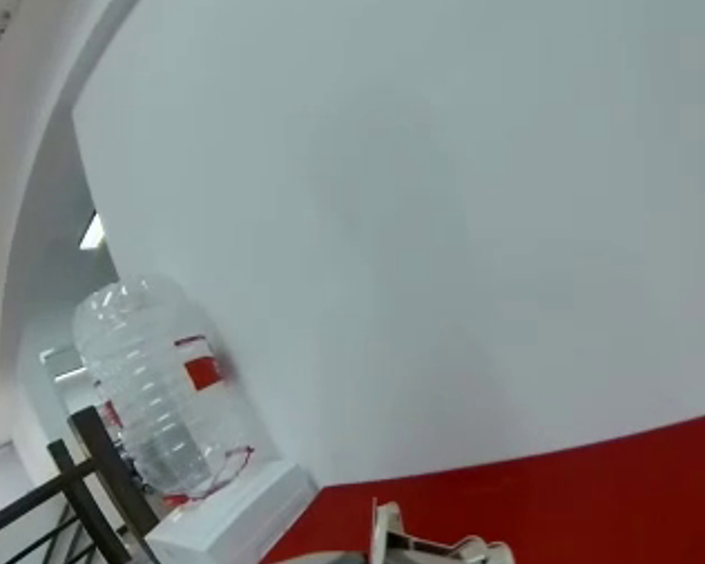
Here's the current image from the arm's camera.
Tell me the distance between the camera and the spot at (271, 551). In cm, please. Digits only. 46.2
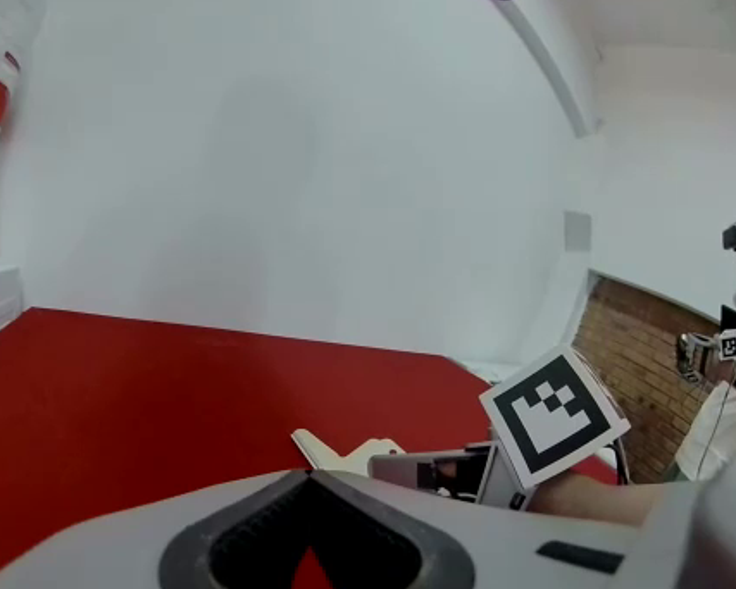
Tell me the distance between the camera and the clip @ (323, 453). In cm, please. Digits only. 23.8
